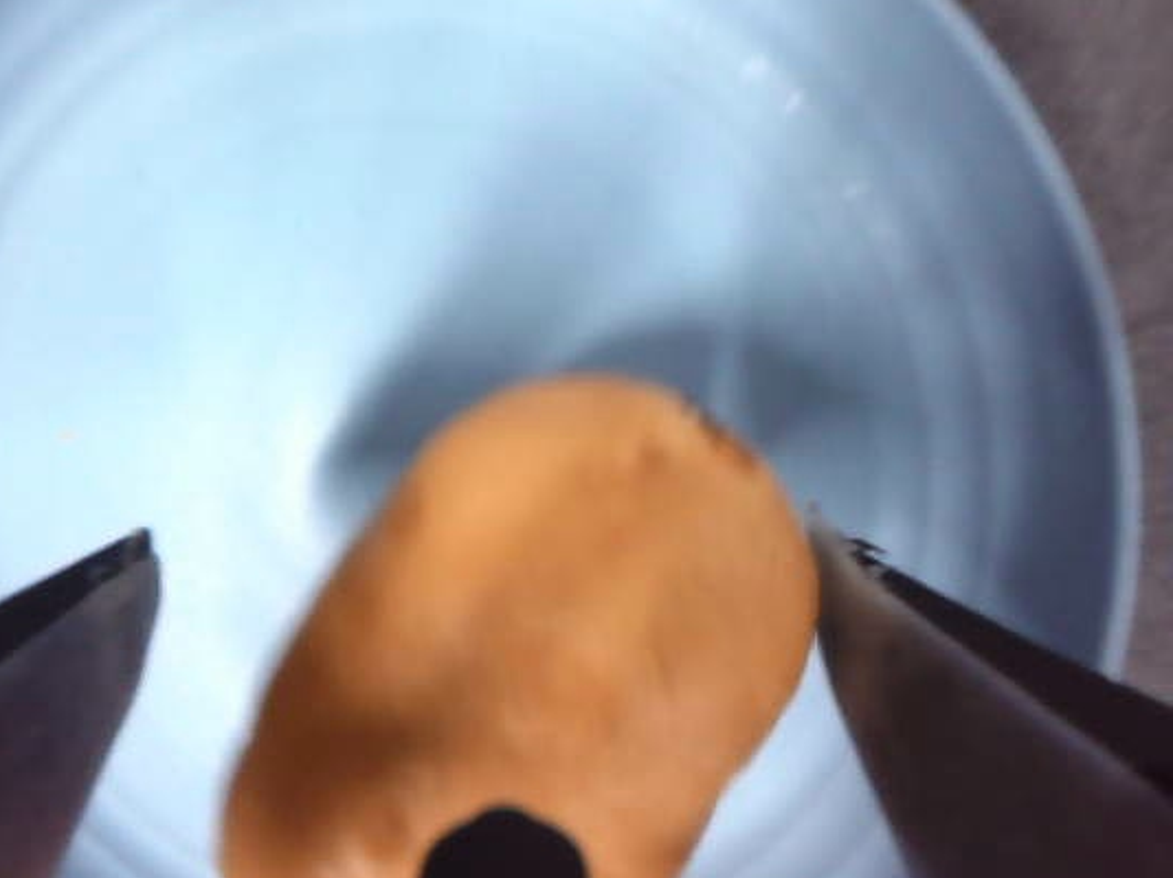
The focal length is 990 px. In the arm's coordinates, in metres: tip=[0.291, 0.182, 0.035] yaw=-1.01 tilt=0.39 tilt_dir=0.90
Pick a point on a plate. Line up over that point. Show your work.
Plate: at (99, 238)
Spot straight below the gripper: (486, 557)
Gap right in the picture: about -0.068 m
Gap up in the picture: about 0.046 m
Picture right, in the arm's axes = (cos(yaw), sin(yaw)) = (cos(-1.01), sin(-1.01)) = (0.532, -0.847)
Picture up, in the arm's axes = (-sin(yaw), cos(yaw)) = (0.847, 0.532)
Move = gap right * picture right + gap up * picture up = -0.068 * (0.532, -0.847) + 0.046 * (0.847, 0.532) = (0.003, 0.082) m
Goal = tip + move = (0.291, 0.182) + (0.003, 0.082) = (0.294, 0.264) m
Length of the move = sqrt(0.003^2 + 0.082^2) = 0.082 m
Lined up before the move (within 0.02 m)? 0.082 >= 0.02, so no
